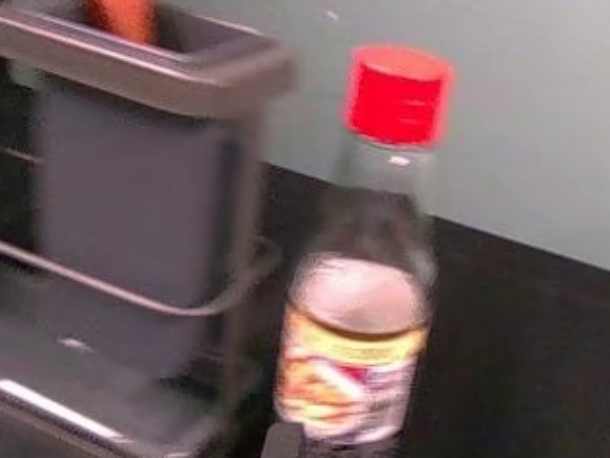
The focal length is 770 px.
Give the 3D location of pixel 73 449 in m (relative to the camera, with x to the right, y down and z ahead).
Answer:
(-0.086, 0.082, 0.309)

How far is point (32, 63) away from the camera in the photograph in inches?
9.55

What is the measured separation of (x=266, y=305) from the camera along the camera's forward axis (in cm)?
41.6

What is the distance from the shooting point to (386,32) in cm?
78.8

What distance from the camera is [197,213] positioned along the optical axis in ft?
0.861

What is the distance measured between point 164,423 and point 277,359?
0.284ft

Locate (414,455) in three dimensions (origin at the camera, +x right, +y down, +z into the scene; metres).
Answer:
(0.048, 0.096, 0.334)

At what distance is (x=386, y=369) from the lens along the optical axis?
0.265m

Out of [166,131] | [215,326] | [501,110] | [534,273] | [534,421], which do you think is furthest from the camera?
[501,110]

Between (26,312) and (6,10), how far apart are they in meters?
0.161

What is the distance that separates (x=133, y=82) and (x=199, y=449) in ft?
0.464

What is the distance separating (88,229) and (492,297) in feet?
0.812

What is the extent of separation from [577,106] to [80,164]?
1.943ft

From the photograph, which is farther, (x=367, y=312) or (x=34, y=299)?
(x=34, y=299)

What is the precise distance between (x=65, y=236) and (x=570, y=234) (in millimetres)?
629

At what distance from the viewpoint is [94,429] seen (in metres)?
0.305

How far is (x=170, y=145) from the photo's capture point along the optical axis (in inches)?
9.58

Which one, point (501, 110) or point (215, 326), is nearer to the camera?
point (215, 326)

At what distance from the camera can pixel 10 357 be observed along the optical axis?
1.119ft

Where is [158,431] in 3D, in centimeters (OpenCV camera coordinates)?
(-5.3, 7.4, 30.0)

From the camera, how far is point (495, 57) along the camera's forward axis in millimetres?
750

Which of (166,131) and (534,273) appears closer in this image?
(166,131)

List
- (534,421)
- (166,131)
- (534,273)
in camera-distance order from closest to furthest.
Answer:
(166,131) < (534,421) < (534,273)
